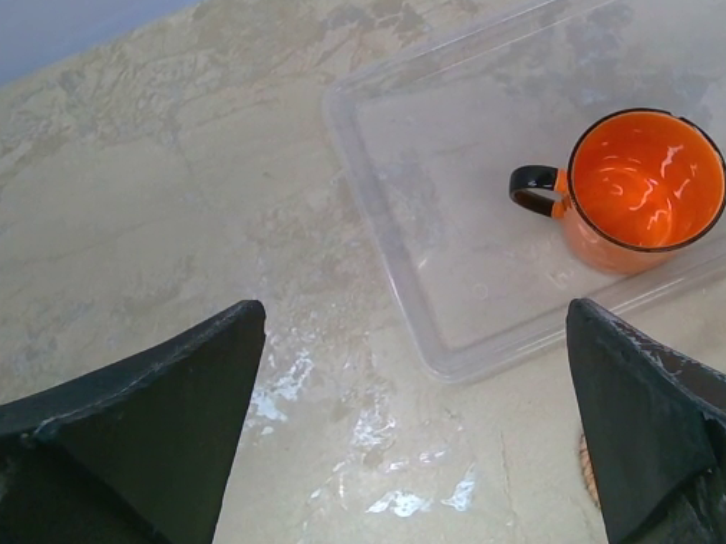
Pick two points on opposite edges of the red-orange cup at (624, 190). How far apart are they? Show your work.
Physical size ≈ 8.7 cm
Edges: (589, 129), (665, 260)
Size in pixels = √((665 − 589)² + (260 − 129)²) = 151 px
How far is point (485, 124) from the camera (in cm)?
43.1
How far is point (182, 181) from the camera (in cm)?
43.8
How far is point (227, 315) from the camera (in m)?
0.127
